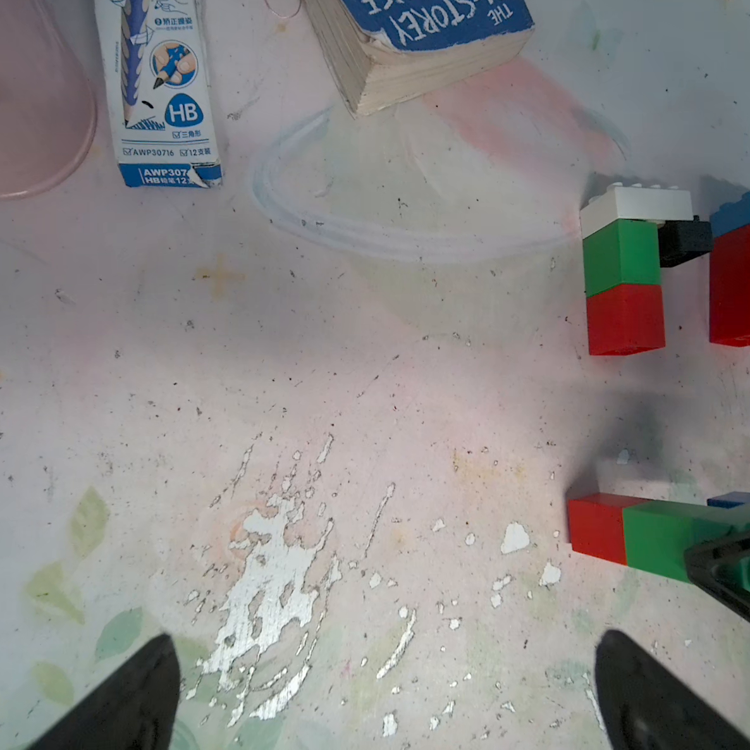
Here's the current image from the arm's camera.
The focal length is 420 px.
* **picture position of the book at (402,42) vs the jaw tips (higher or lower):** higher
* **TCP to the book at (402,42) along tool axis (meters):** 0.22
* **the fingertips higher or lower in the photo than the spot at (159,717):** higher
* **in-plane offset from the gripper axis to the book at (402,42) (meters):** 0.01 to the right, 0.14 up
